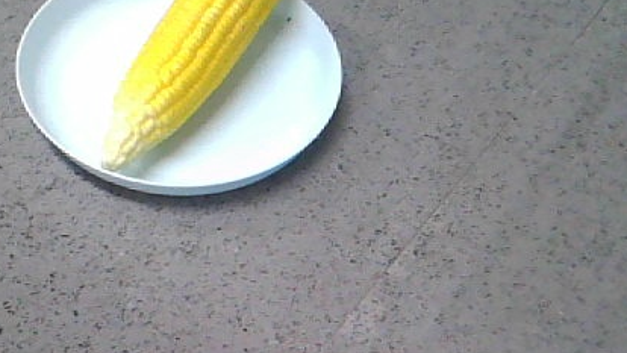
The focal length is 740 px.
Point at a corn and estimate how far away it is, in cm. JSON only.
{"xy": [209, 26], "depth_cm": 40.0}
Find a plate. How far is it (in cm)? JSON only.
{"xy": [270, 109], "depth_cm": 43.3}
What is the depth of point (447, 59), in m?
0.47
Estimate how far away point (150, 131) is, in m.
0.38
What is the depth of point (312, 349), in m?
0.35
